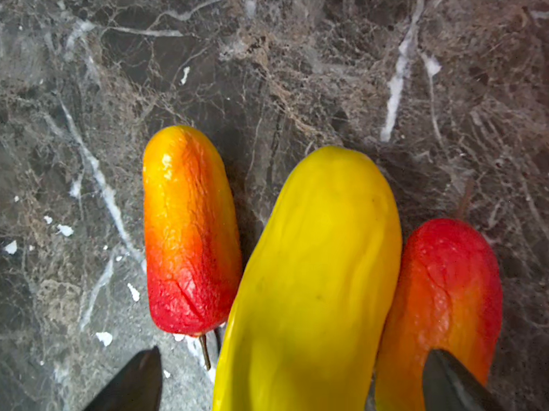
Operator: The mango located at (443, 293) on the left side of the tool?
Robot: No
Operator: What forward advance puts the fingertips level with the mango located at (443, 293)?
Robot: 2.6cm
